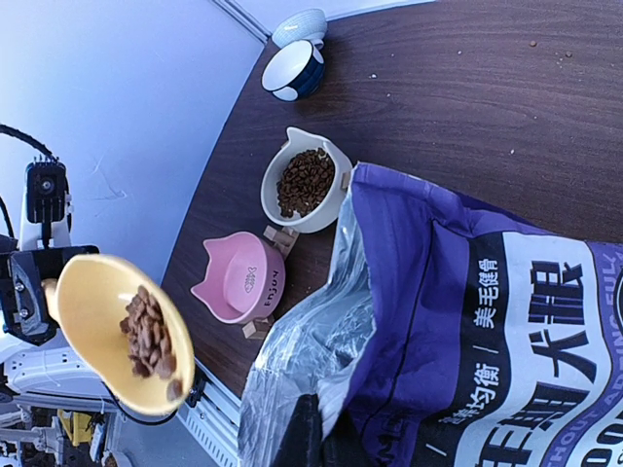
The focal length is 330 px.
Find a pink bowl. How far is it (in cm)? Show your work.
Pixel: (240, 289)
Edges: (228, 322), (251, 235)
Apparent span = √((251 - 228)² + (322 - 235)²) = 90 px
Physical span ≈ 12.5 cm
Depth = focal length × physical span / apparent span = 330 × 12.5 / 90 = 45.8 cm
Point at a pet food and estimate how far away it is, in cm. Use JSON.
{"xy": [304, 185], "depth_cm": 43.1}
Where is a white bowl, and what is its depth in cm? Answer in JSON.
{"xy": [308, 24], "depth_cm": 51.5}
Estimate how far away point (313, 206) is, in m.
0.42
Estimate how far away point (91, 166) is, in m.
0.55
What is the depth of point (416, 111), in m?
0.40
